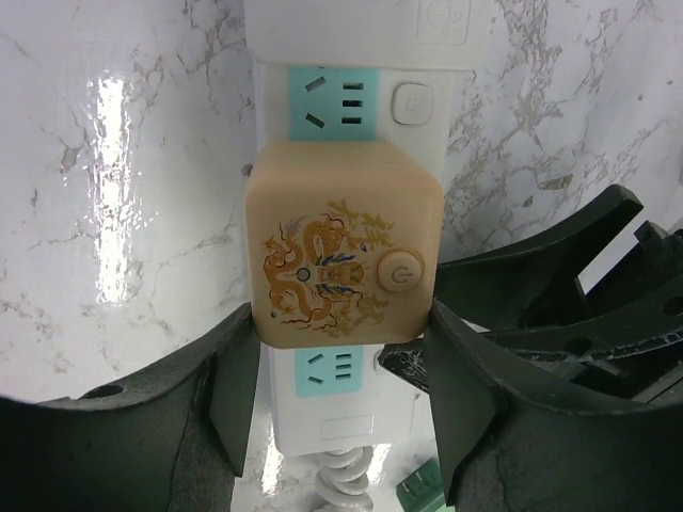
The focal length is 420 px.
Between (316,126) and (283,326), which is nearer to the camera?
(283,326)

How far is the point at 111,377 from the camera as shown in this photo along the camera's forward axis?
20.9 cm

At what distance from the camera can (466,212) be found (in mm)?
242

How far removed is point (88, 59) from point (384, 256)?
0.135 meters

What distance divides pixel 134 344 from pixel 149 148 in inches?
3.81

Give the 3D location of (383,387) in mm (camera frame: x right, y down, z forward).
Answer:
(19, 68, 220)

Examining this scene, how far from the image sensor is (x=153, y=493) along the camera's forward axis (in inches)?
2.66

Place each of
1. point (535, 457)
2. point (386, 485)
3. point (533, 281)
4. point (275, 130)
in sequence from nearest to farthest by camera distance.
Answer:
point (535, 457)
point (275, 130)
point (533, 281)
point (386, 485)

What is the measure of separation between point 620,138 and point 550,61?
7.9cm

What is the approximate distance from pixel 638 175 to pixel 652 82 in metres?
0.058

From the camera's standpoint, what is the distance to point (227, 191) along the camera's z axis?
0.191m

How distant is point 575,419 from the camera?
0.154ft

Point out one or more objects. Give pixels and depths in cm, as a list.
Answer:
- marble tabletop (128, 213): 18.1 cm
- plug (342, 262): 12.0 cm

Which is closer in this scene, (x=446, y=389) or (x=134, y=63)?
(x=446, y=389)

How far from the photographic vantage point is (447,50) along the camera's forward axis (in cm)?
14.7

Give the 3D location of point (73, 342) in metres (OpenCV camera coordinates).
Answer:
(-0.129, 0.040, 0.195)

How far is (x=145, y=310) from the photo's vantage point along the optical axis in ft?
0.660

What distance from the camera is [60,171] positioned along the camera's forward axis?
0.166m
